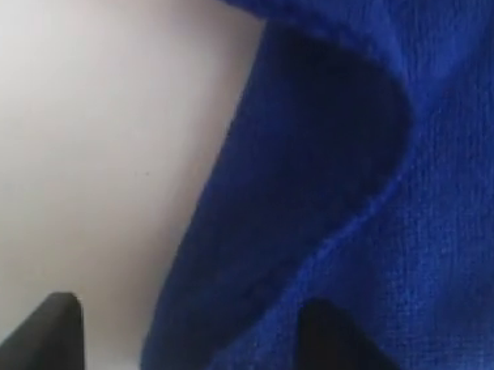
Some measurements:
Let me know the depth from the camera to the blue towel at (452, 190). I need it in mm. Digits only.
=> 134
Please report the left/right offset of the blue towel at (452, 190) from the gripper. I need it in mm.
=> right 55
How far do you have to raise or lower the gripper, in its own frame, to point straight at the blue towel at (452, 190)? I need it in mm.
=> up 22
